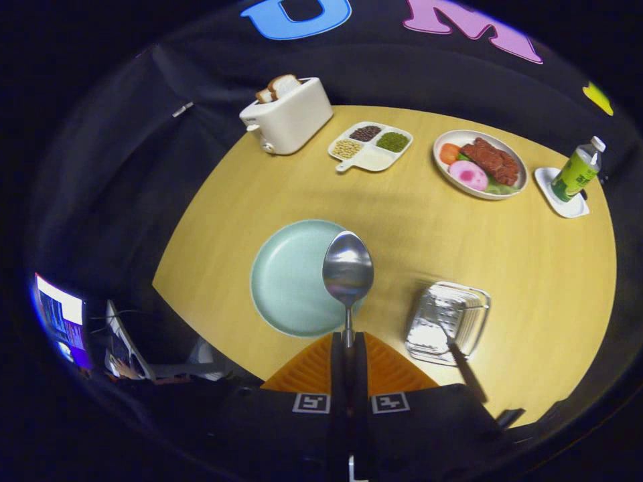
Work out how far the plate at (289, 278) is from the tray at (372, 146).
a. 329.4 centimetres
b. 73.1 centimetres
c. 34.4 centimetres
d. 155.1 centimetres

c. 34.4 centimetres

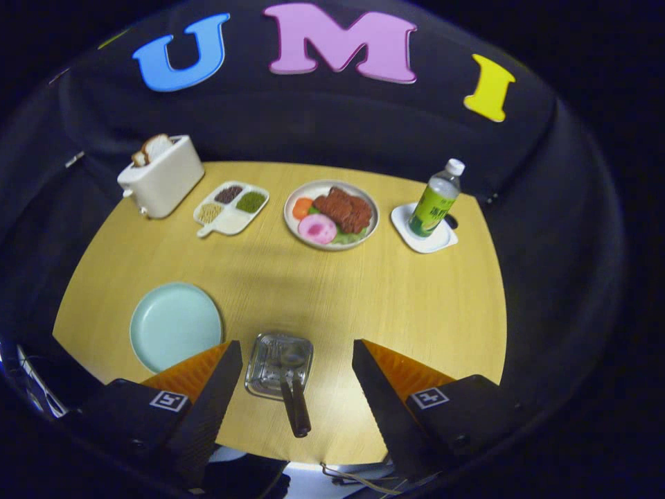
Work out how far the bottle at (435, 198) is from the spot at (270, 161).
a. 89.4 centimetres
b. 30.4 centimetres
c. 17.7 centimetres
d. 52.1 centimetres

d. 52.1 centimetres

